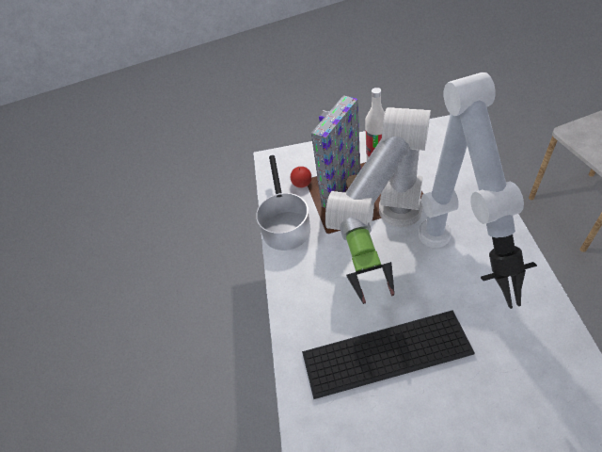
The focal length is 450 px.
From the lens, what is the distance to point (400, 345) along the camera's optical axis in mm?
1192

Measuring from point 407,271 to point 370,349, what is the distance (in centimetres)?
28.2

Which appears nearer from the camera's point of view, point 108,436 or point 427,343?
point 427,343

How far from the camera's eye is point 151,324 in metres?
2.23

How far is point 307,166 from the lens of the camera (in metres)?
1.70

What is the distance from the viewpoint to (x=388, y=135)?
1.22 meters

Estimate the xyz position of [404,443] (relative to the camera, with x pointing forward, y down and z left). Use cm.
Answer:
(105.6, 51.5, -24.6)

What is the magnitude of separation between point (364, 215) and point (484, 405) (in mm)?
554

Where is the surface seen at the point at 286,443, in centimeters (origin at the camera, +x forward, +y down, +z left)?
(109.0, 53.1, 3.6)

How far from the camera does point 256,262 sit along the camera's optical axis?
238.6cm

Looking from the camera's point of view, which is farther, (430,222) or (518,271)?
(430,222)

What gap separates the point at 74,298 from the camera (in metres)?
2.39

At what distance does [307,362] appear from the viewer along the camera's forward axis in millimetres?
1199

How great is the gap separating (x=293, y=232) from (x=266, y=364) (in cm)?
88.0

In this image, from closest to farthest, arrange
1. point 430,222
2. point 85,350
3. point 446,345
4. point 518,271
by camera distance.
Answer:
1. point 518,271
2. point 446,345
3. point 430,222
4. point 85,350

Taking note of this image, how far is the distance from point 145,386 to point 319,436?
4.009 ft

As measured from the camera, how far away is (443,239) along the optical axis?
4.478 ft

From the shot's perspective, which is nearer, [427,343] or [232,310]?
[427,343]

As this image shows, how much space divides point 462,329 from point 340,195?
48.7 centimetres

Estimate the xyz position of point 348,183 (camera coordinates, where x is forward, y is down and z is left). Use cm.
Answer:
(147.0, -14.1, -15.6)

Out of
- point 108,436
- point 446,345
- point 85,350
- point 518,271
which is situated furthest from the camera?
point 85,350

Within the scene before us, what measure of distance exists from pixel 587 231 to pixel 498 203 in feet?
5.47

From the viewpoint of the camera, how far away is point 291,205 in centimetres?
153.1
